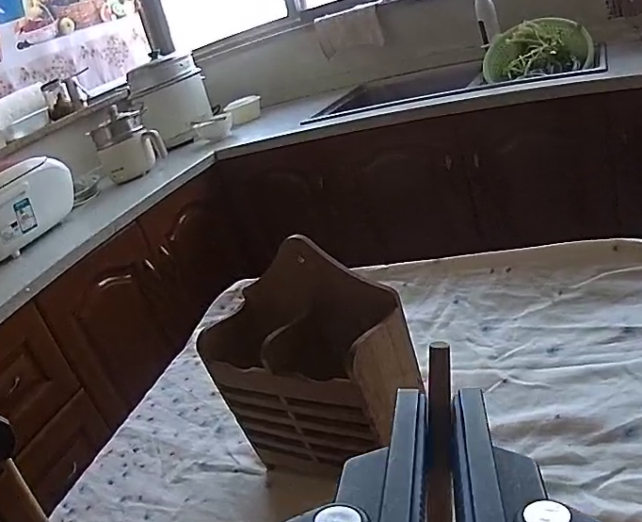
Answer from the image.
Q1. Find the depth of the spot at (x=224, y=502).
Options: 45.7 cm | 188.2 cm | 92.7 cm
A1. 45.7 cm

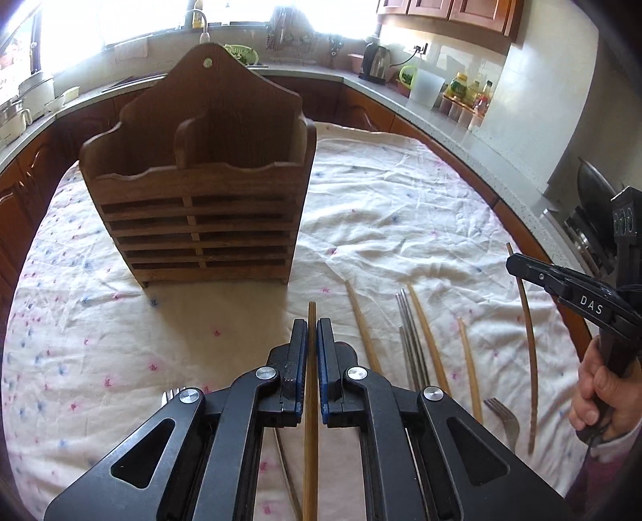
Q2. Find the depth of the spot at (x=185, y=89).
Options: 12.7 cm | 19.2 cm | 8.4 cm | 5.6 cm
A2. 12.7 cm

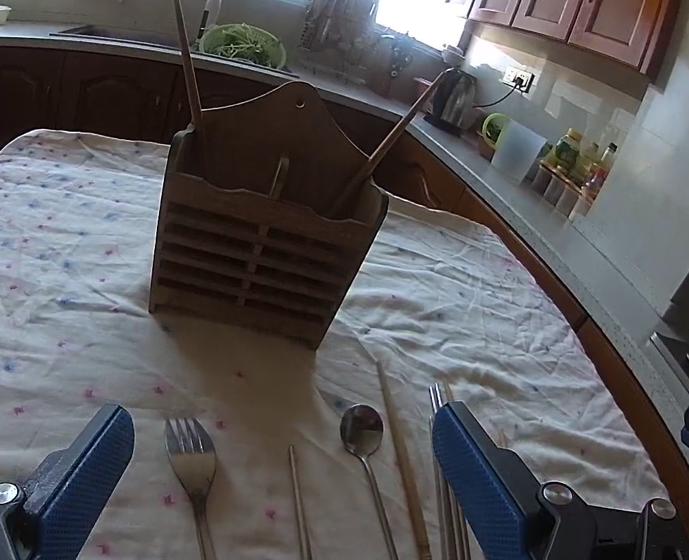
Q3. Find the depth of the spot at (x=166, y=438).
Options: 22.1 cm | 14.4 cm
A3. 22.1 cm

